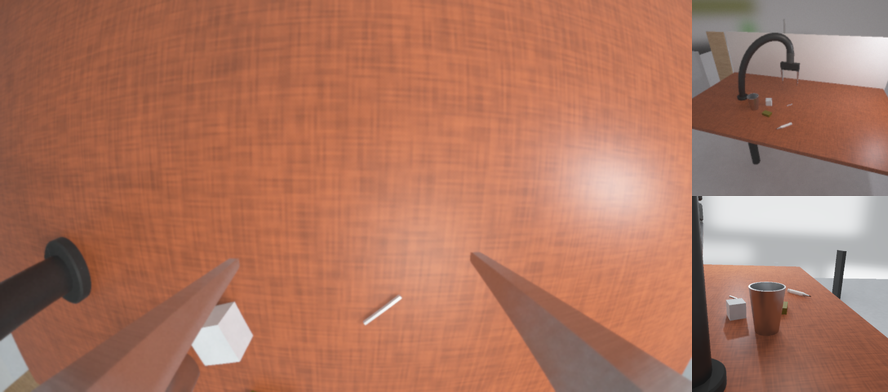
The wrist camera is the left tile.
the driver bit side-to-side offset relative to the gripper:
Right by 2.8 cm
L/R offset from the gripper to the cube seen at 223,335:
Left by 11.5 cm
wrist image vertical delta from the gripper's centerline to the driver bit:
Down by 10.0 cm
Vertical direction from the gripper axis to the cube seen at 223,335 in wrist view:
Down
